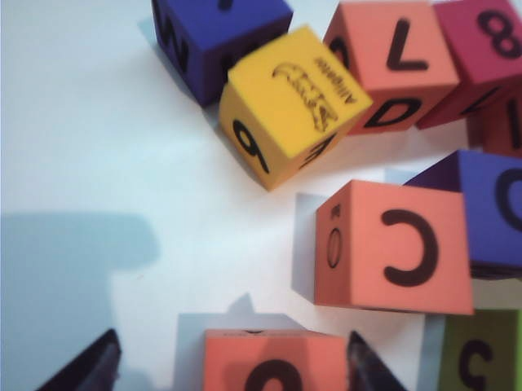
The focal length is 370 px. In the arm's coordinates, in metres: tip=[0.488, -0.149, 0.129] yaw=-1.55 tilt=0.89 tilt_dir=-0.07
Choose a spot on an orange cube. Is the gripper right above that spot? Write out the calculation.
Orange cube: at (274, 363)
Where the gripper would land: (227, 343)
Gap right in the image ~ 0.017 m
Gap up in the image ~ -0.006 m
Image right, in the arm's axes = (cos(yaw), sin(yaw)) = (cos(-1.55), sin(-1.55)) = (0.021, -1.000)
Image up, in the arm's axes = (-sin(yaw), cos(yaw)) = (1.000, 0.021)
Move = gap right * image right + gap up * image up = 0.017 * (0.021, -1.000) + (-0.006) * (1.000, 0.021) = (-0.006, -0.017) m
Goal = tip + move = (0.488, -0.149) + (-0.006, -0.017) = (0.482, -0.166) m
Length of the move = sqrt((-0.006)**2 + (-0.017)**2) = 0.018 m
Lined up (within 0.02 m)? 0.018 < 0.02, so yes
